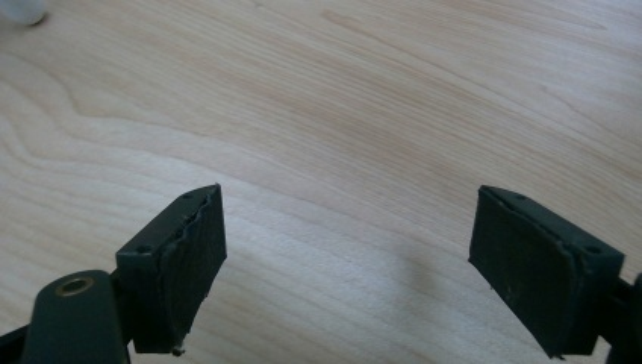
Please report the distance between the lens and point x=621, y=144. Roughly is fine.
approximately 15 cm

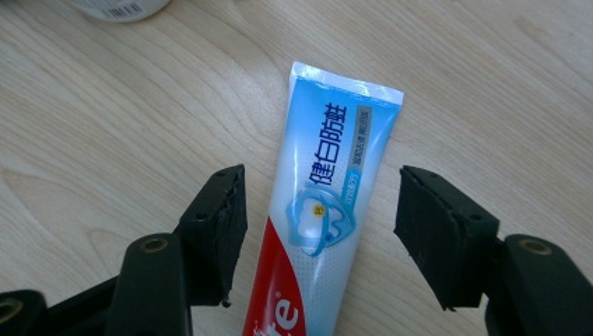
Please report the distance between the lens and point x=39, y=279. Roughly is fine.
approximately 15 cm

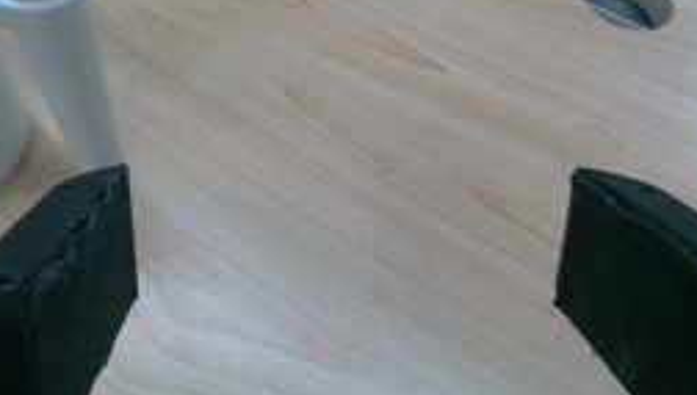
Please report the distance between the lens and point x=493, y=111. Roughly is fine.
approximately 27 cm

